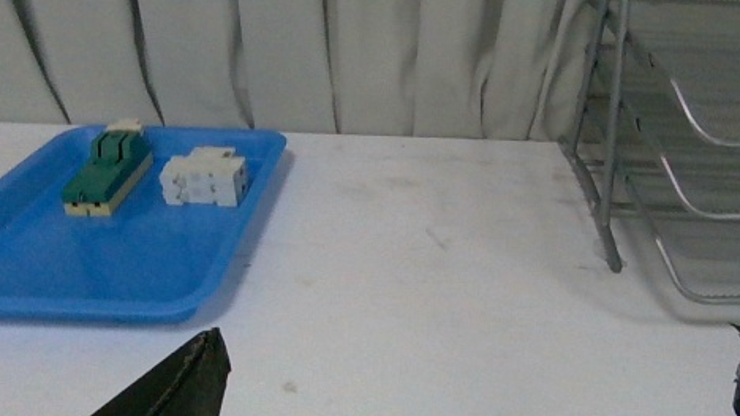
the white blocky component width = 3.3 inches
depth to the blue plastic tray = 21.2 inches
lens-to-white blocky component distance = 24.7 inches
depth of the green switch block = 25.1 inches
